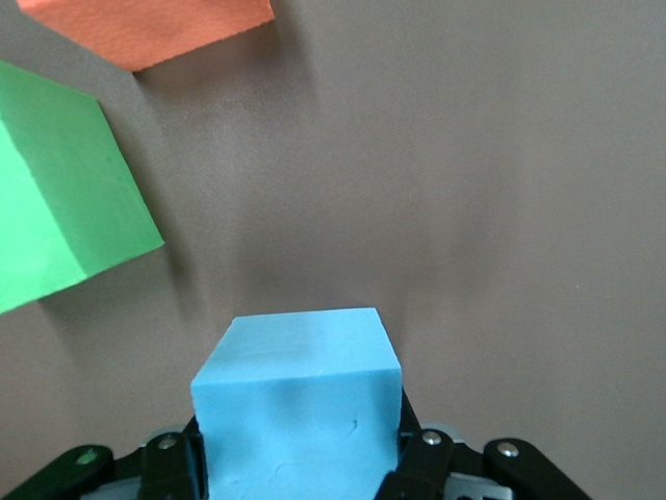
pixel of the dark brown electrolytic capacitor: Can't see any dark brown electrolytic capacitor
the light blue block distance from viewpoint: 0.11 m
